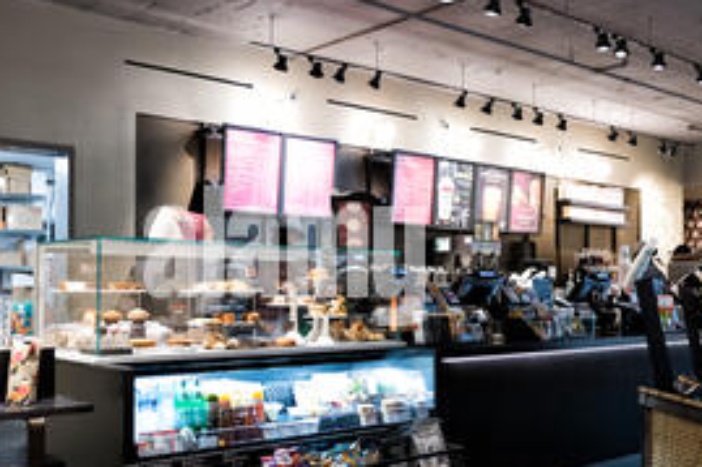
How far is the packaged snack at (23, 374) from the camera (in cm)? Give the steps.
Edges: (27, 337), (19, 404)
Real size ≈ 23.9 cm
Apparent size = sqrt((27 - 19)^2 + (404 - 337)^2) = 67 px
Focal length ≈ 820 px
Distance = focal length * real size / apparent size = 820 * 23.9 / 67 = 292.5 cm
